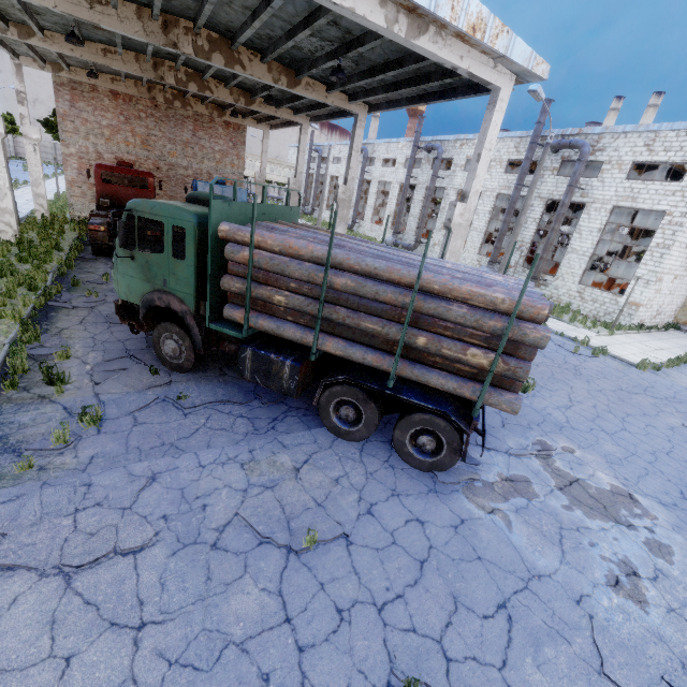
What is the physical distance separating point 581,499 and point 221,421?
7.16 metres

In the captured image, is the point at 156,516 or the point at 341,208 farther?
the point at 341,208

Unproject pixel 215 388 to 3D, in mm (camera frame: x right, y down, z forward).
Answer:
(-2897, 1006, 7758)

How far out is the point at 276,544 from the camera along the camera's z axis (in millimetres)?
4707

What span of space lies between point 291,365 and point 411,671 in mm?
4563

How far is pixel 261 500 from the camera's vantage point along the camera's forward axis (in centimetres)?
531

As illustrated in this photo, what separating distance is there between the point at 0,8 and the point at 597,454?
22.5 metres

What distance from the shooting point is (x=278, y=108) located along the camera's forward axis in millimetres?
17578

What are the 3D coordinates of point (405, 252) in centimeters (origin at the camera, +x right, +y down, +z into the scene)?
(134, -198, 748)

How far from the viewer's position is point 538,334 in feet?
15.9

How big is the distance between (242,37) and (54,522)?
12.7 meters

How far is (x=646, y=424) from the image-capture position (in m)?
10.0

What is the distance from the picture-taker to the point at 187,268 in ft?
22.7

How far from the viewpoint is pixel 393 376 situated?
573 cm

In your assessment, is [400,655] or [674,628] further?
[674,628]

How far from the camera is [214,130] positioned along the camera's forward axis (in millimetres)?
23266

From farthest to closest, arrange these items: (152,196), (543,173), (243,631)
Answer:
(543,173) > (152,196) > (243,631)

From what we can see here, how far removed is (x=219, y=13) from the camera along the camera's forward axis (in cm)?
966

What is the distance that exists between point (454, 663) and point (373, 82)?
14.7 metres

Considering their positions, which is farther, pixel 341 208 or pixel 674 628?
pixel 341 208

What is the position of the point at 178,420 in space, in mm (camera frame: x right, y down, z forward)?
(-3182, 1482, 6633)

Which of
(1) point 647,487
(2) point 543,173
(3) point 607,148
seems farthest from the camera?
(2) point 543,173

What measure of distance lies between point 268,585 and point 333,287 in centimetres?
428
